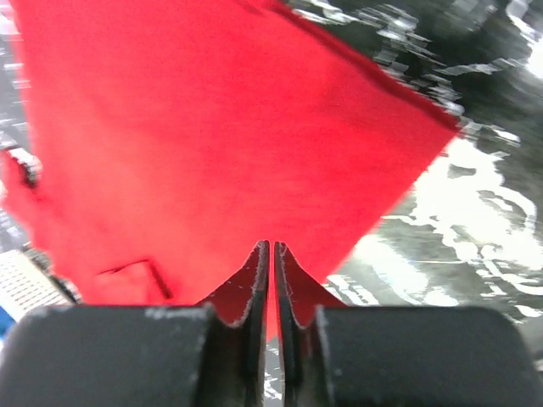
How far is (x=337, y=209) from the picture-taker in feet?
0.749

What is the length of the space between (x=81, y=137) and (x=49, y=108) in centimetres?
5.5

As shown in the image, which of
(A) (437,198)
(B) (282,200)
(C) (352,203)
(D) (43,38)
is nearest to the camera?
(A) (437,198)

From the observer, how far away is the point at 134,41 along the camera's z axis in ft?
0.838

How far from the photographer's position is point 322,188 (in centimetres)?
22.7

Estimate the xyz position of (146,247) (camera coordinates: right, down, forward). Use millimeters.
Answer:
(-155, 48, 399)

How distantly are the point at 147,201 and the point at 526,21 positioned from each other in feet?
1.084

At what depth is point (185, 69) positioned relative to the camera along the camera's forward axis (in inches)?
9.51

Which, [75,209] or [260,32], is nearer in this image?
[260,32]

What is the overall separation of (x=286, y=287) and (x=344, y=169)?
0.434 feet

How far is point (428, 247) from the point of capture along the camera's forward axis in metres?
0.208

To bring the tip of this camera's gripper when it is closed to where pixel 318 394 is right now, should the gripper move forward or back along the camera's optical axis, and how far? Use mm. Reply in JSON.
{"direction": "back", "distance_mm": 110}

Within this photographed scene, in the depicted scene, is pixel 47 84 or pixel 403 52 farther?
pixel 47 84

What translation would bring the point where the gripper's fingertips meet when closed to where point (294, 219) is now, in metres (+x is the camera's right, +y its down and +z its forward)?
(0.017, -0.010, 0.105)

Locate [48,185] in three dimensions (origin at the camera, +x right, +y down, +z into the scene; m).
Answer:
(-0.320, -0.031, 0.465)

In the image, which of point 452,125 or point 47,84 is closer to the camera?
point 452,125

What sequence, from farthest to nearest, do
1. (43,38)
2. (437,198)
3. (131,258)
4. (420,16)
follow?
1. (131,258)
2. (43,38)
3. (437,198)
4. (420,16)

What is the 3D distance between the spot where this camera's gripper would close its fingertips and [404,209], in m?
0.100

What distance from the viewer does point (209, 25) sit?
214 mm

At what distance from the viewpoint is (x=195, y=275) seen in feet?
1.213

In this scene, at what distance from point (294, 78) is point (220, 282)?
0.231 meters

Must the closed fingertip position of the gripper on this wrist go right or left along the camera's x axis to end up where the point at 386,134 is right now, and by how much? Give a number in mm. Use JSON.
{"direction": "right", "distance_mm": 64}

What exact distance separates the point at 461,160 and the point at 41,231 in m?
0.618

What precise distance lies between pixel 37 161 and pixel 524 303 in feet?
1.818

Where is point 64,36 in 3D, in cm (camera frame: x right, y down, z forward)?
(-19.1, -15.5, 29.8)

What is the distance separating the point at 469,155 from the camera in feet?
0.561

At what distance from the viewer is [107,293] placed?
51.3 centimetres
